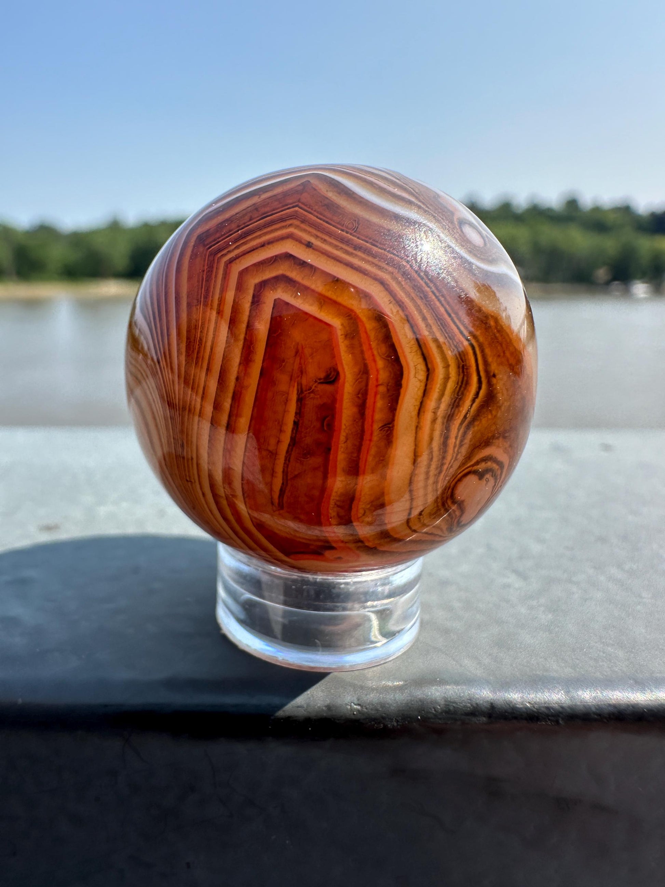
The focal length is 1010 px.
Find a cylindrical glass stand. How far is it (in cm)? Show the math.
Location: (316, 612)
Edge pixels: (217, 603), (418, 621)
Span in pixels = √((418 − 217)² + (621 − 603)²) = 202 px
Actual span ≈ 2.7 cm
Depth = focal length × actual span ÷ span in pixels = 1010 × 2.7 ÷ 202 = 13.5 cm
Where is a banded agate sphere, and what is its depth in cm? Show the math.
Location: (333, 368)
Edge pixels: (130, 340), (531, 397)
Span in pixels = √((531 − 130)² + (397 − 340)²) = 405 px
Actual span ≈ 4.7 cm
Depth = focal length × actual span ÷ span in pixels = 1010 × 4.7 ÷ 405 = 11.7 cm
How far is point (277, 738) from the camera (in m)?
0.121
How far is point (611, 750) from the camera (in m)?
0.123
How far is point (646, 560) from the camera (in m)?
0.167
